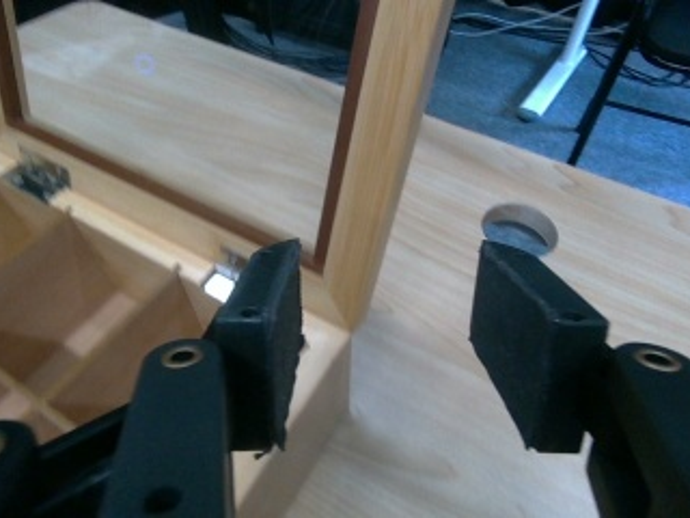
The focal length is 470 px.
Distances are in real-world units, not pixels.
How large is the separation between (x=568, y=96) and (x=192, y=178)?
156.6 cm

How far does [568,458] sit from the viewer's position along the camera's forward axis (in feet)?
0.729

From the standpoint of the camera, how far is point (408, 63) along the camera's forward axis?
0.444 feet

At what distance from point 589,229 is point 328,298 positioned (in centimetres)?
21.9

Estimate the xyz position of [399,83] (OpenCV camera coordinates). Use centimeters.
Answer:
(1.6, -5.2, 13.9)

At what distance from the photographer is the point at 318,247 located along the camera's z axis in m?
0.176

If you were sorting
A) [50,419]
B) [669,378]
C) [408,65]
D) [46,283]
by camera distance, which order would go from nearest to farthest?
[669,378], [408,65], [50,419], [46,283]

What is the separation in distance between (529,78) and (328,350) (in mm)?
1619

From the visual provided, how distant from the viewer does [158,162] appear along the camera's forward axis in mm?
211

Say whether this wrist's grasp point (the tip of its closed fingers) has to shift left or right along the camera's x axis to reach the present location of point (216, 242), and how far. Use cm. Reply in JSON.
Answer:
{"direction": "left", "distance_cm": 6.2}

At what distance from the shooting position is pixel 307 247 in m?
0.180

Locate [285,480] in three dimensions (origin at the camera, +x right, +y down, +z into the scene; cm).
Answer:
(-2.4, 8.9, 18.8)

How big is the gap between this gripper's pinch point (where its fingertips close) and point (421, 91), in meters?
0.065

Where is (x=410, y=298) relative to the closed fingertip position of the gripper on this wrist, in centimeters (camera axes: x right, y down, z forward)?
(3.1, 1.7, 16.7)

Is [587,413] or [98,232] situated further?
[98,232]

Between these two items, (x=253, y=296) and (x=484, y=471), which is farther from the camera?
(x=484, y=471)

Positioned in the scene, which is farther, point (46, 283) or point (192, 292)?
point (46, 283)

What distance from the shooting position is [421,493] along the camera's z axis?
0.698ft

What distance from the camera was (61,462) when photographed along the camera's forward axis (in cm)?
6.1

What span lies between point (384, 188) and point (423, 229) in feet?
0.541

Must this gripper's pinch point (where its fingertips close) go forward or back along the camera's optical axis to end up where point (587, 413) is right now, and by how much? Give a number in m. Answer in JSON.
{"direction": "back", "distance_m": 0.038}

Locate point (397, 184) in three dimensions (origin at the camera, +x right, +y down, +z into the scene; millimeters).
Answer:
(18, -25, 158)

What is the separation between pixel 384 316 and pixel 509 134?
124.2 cm

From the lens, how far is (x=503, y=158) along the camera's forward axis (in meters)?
0.362

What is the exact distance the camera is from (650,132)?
1354 mm

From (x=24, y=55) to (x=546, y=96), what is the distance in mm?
1475

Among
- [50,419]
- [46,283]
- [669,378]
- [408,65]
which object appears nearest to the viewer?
[669,378]
